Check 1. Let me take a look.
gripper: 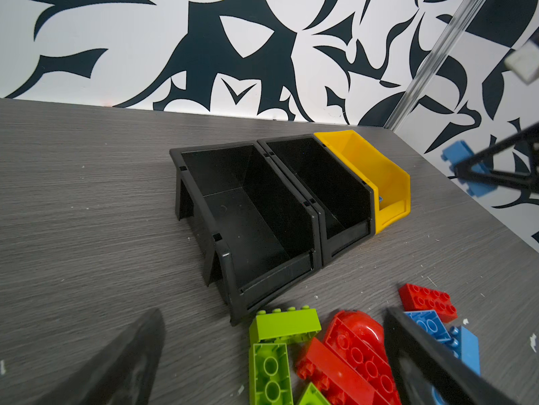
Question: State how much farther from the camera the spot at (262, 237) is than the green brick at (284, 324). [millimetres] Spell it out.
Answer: ninety-eight millimetres

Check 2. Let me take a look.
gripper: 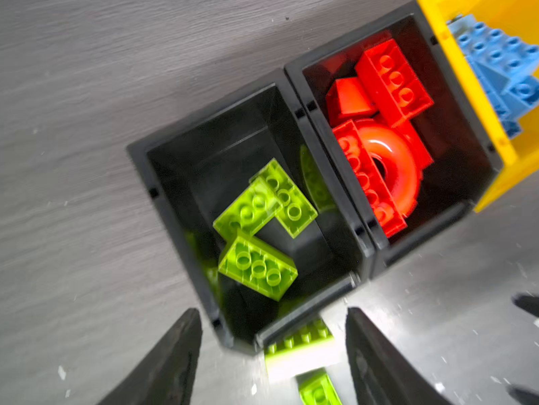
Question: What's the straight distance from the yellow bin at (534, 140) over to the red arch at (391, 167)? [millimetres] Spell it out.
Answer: one hundred sixty-two millimetres

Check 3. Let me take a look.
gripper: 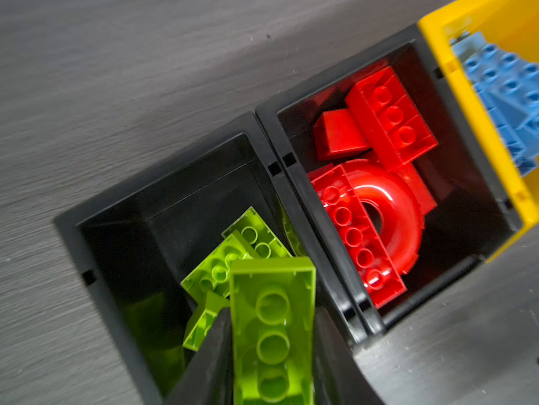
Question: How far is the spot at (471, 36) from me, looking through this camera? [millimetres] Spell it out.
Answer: one hundred ninety millimetres

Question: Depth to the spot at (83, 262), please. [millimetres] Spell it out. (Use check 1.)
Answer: two hundred thirty-two millimetres

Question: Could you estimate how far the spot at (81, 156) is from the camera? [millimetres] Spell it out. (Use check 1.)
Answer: three hundred twenty millimetres

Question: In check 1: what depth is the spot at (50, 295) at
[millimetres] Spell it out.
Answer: two hundred seven millimetres

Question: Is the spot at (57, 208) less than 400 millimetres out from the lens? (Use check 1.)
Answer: yes

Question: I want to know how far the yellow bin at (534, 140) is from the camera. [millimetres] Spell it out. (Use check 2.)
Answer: two hundred twenty-four millimetres

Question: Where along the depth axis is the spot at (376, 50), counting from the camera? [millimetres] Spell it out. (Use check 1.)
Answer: six hundred nine millimetres

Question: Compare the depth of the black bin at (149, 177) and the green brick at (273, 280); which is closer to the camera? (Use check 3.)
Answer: the green brick

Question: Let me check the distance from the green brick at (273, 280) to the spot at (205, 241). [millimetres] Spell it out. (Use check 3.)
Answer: one hundred twenty-four millimetres

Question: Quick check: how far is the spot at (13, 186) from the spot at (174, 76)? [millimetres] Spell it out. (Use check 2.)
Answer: one hundred eighty-two millimetres

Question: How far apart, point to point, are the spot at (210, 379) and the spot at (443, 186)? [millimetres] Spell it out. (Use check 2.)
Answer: two hundred eighty-seven millimetres

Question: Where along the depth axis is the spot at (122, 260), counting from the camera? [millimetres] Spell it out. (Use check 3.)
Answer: one hundred forty-two millimetres

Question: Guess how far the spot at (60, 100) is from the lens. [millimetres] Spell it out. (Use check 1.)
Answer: four hundred eleven millimetres

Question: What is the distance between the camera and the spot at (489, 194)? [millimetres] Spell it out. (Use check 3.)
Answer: one hundred forty-four millimetres

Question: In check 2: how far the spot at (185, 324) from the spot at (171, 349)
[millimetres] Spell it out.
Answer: eleven millimetres

